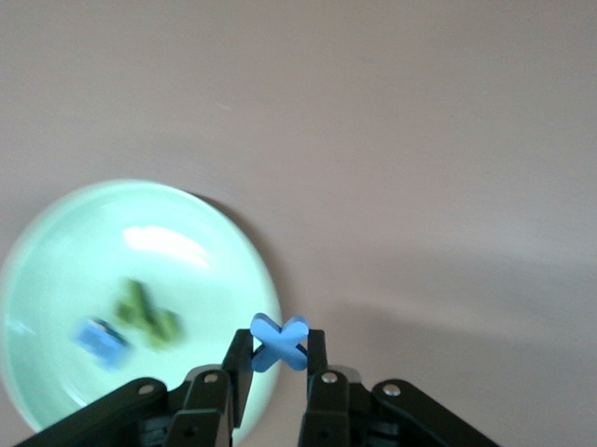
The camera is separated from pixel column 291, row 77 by 10.6 inches.
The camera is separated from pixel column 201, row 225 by 10.0 inches.
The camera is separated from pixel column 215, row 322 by 10.1 inches.
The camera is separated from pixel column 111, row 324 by 10.5 inches.
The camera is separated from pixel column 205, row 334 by 10.2 inches.
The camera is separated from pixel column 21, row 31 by 11.4 inches.
